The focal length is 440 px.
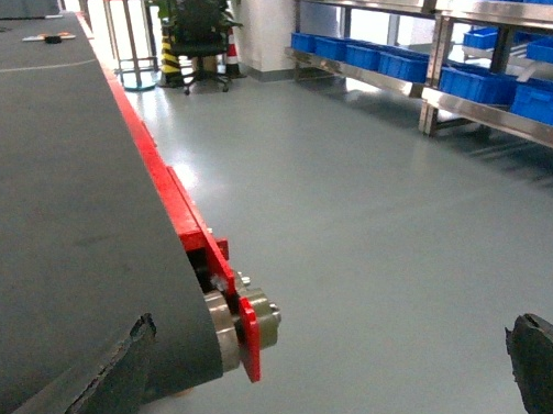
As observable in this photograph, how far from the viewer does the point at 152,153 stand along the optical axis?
78.5 cm

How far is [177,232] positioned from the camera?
1.806 ft

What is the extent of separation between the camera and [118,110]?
3.329 ft

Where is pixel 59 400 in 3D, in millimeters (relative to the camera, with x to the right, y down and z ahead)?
(-35, 31, 70)

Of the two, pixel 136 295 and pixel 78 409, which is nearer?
pixel 78 409

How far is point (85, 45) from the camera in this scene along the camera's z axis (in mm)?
1813

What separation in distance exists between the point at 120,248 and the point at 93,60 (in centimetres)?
122.0

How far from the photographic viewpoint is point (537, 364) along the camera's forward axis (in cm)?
8.6

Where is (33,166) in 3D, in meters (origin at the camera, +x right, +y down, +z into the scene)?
(-0.402, -0.067, 0.742)

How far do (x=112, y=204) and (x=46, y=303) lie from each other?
0.679 feet

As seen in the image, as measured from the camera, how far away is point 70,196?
64.3cm

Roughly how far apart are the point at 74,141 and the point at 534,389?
0.89m

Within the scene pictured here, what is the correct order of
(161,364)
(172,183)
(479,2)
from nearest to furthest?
(161,364) → (172,183) → (479,2)

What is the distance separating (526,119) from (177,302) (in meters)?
2.48

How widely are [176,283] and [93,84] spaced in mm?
964

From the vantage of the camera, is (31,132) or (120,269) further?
(31,132)

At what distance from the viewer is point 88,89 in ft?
3.85

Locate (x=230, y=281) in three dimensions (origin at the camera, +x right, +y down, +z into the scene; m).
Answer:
(-0.050, 0.081, 0.471)

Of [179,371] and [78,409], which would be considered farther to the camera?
[179,371]

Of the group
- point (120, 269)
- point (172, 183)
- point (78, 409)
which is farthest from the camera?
point (172, 183)

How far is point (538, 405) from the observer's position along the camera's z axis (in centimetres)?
8.5

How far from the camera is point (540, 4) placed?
7.107ft

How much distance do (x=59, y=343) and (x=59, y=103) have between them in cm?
82.7
